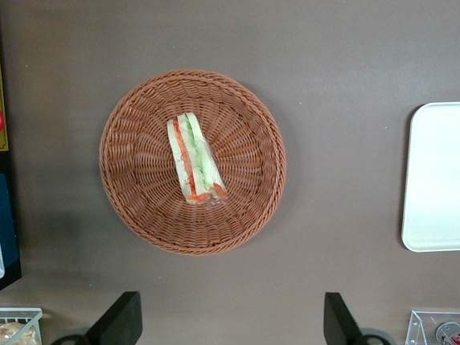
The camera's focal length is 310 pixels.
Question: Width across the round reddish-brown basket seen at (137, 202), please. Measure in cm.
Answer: 29.3 centimetres

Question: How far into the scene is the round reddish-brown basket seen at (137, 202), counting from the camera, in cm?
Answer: Estimated at 53.2 centimetres.

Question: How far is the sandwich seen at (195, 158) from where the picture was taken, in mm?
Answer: That's 446 millimetres.

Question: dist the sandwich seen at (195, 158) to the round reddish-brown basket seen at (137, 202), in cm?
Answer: Close to 15.9 centimetres.

